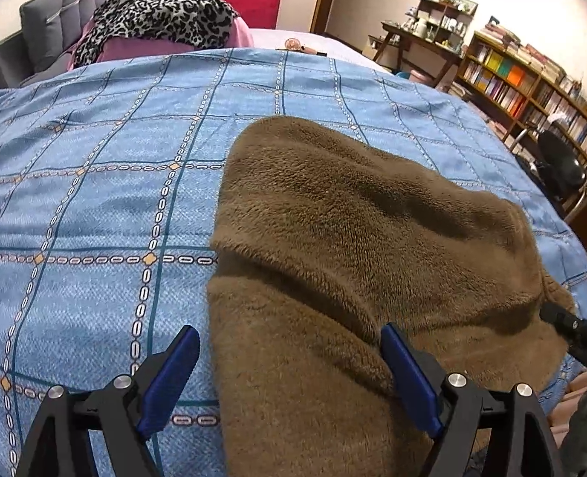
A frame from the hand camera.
Input: ok so the point at (202, 111) and the point at (259, 209), which one is further away from the camera in this shot
Output: The point at (202, 111)
Input: From the camera, how far is the point at (385, 122)? No need to be exact.
Output: Approx. 465 millimeters
Input: What is the distance between the camera and the point at (457, 284)? No need to be exact.
Output: Approx. 129 millimeters
